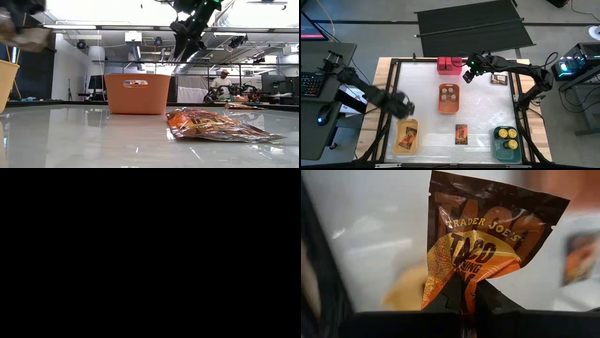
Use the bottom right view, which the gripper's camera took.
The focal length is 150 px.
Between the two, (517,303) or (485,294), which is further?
(517,303)

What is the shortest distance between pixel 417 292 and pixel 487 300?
0.732 feet

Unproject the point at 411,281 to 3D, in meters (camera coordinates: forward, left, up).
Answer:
(0.260, 0.068, -0.046)

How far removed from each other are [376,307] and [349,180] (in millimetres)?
197

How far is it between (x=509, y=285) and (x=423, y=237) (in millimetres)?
217

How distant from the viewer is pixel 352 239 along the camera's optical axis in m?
0.22

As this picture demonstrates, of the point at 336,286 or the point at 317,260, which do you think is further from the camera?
the point at 336,286

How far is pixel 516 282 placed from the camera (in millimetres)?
339

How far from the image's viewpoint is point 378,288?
0.824 ft

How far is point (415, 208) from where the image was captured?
233mm

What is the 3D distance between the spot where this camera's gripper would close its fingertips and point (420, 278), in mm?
167

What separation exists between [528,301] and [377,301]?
0.34 meters

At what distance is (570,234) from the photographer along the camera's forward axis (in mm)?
345

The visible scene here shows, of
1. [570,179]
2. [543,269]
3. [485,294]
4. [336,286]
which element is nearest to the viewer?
[485,294]

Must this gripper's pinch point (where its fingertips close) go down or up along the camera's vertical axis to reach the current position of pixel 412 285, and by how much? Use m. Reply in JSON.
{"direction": "down", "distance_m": 0.034}

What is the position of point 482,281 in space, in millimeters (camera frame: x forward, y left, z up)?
(89, -19, -16)

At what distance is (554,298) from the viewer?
0.40m

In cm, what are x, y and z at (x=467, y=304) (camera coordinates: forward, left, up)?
(8.8, -0.9, -2.9)

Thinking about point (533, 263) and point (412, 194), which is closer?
point (412, 194)

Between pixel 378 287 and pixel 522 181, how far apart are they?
0.31 meters

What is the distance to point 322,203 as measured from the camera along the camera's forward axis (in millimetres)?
198

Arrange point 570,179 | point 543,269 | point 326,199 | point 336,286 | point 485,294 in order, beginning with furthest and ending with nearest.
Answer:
point 543,269
point 570,179
point 336,286
point 326,199
point 485,294

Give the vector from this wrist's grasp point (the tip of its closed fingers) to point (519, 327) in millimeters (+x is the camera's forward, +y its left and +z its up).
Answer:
(-72, -7, 1)

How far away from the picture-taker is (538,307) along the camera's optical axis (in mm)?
388

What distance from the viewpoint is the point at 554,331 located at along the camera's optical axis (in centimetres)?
3.6

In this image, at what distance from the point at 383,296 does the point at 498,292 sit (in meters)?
0.23

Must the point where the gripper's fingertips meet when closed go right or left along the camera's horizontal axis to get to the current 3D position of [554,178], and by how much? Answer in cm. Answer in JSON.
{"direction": "right", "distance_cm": 18.7}
